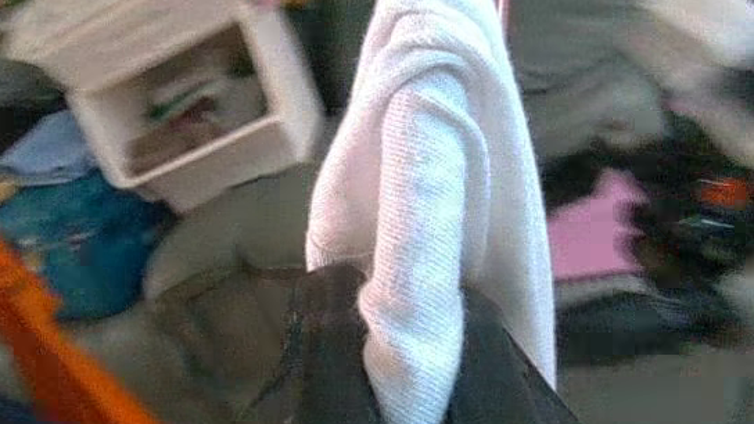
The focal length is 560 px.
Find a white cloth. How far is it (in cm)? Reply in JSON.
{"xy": [427, 193], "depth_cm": 6.6}
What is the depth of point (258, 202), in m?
0.961
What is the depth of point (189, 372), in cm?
102.0
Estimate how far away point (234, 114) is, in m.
1.018
